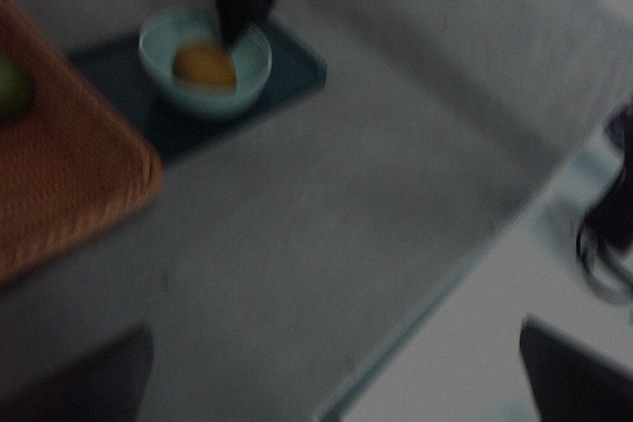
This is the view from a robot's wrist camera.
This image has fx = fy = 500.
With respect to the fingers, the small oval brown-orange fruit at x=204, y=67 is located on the left.
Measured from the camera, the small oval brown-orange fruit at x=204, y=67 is 470 millimeters away.
